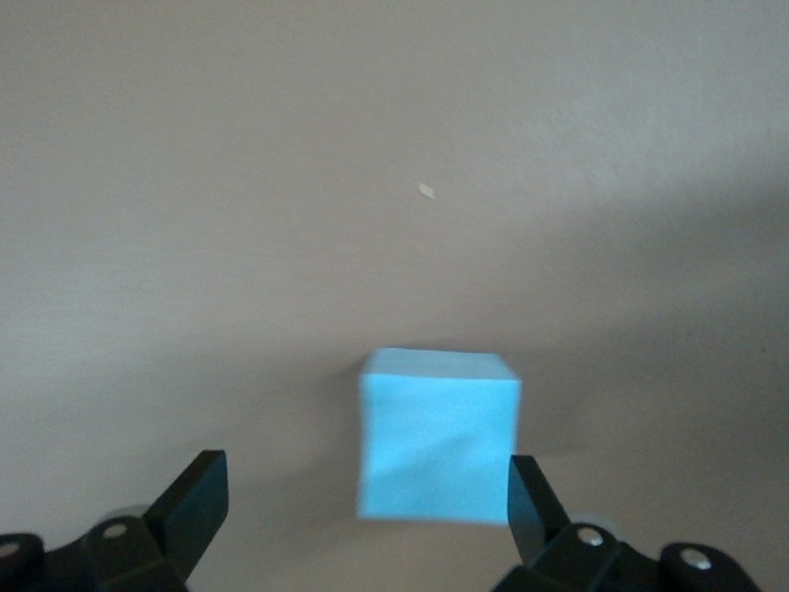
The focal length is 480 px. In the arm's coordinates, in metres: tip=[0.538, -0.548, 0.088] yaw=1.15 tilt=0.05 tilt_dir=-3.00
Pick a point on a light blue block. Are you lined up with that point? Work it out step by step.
Light blue block: pixel (438, 435)
Where the gripper would land: (374, 454)
Gap right in the picture ~ 0.026 m
Gap up in the picture ~ 0.008 m
Picture right, in the arm's axes = (cos(yaw), sin(yaw)) = (cos(1.15), sin(1.15)) = (0.408, 0.913)
Picture up, in the arm's axes = (-sin(yaw), cos(yaw)) = (-0.913, 0.408)
Move = gap right * picture right + gap up * picture up = 0.026 * (0.408, 0.913) + 0.008 * (-0.913, 0.408) = (0.003, 0.027) m
Goal = tip + move = (0.538, -0.548) + (0.003, 0.027) = (0.541, -0.521) m
Distance to move = sqrt(0.003**2 + 0.027**2) = 0.027 m
Lined up (within 0.02 m)? 0.027 >= 0.02, so no
